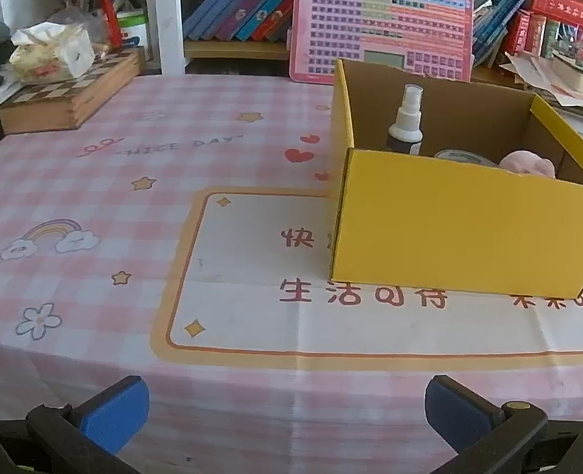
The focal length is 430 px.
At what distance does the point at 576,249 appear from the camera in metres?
0.297

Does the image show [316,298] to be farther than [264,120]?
No

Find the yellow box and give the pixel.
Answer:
(472, 232)

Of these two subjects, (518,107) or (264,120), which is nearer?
(518,107)

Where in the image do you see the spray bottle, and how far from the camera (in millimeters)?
(406,121), 379 millimeters

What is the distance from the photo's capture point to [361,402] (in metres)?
0.265

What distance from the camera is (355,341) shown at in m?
0.295

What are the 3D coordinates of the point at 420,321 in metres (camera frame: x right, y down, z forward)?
(0.098, 0.063, 0.311)

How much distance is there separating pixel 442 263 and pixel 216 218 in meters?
0.206

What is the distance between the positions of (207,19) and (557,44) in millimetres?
694

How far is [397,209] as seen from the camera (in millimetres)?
289

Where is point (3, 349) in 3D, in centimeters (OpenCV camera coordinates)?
(-22.4, 8.2, 27.0)

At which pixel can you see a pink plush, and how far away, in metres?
[529,164], 0.309 metres

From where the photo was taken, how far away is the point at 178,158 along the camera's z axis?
48.5cm

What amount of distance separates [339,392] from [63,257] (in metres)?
0.265

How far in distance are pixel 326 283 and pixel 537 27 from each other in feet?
2.541

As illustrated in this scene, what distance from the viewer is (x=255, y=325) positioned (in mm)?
302

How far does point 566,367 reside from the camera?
10.94 inches

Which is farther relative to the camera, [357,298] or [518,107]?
[518,107]

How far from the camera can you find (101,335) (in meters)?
0.286
